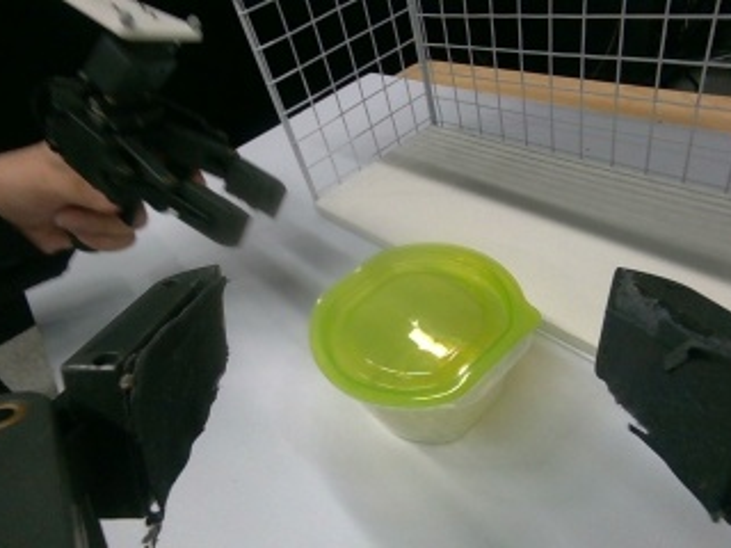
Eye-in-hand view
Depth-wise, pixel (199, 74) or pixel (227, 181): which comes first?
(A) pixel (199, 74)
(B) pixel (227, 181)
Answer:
B
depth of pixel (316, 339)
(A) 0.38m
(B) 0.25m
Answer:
B
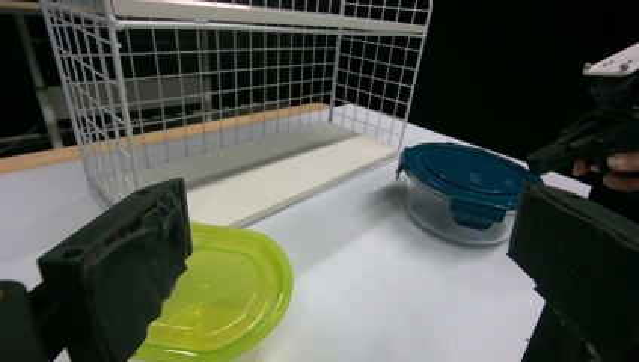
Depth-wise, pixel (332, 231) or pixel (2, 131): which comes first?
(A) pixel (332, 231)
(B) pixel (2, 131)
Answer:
A
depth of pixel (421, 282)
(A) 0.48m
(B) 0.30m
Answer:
B
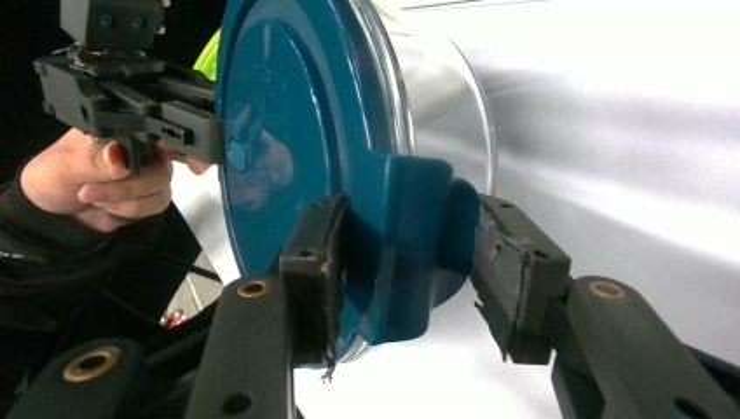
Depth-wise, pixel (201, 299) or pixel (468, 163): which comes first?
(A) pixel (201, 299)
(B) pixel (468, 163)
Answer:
B
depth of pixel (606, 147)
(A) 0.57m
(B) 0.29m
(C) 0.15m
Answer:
C
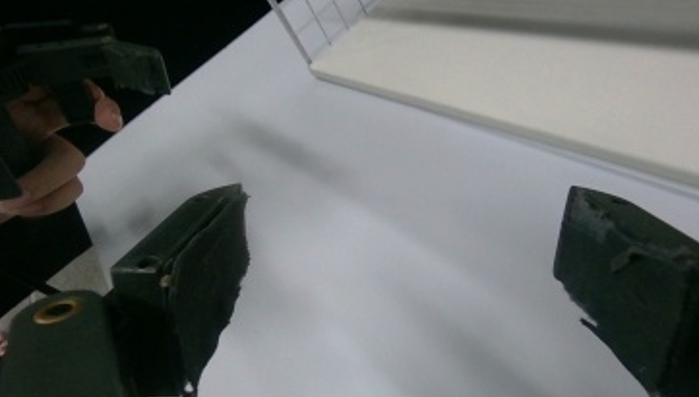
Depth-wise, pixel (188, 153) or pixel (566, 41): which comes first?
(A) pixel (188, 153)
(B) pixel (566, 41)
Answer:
B
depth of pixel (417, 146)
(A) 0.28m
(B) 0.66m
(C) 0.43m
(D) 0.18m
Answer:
A
